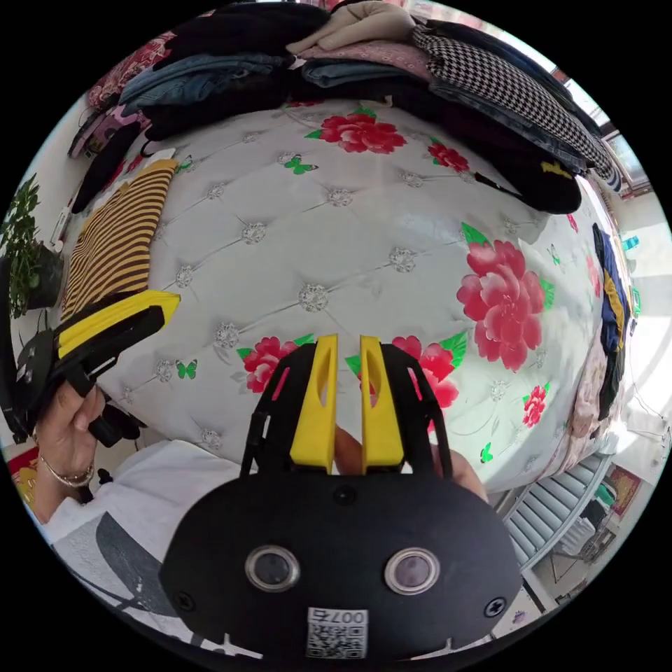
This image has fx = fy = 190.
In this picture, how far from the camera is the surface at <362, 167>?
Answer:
208mm.
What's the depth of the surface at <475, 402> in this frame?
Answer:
217mm.
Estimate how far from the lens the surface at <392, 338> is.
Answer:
217mm.
